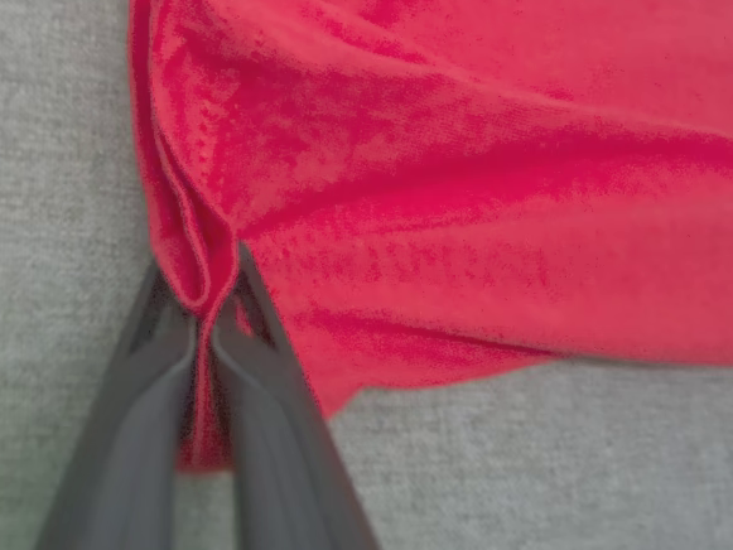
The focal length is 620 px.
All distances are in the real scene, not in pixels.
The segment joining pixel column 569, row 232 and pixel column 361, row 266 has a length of 47 millimeters.
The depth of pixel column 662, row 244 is 145 millimeters.
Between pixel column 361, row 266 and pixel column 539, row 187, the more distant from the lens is pixel column 539, row 187.
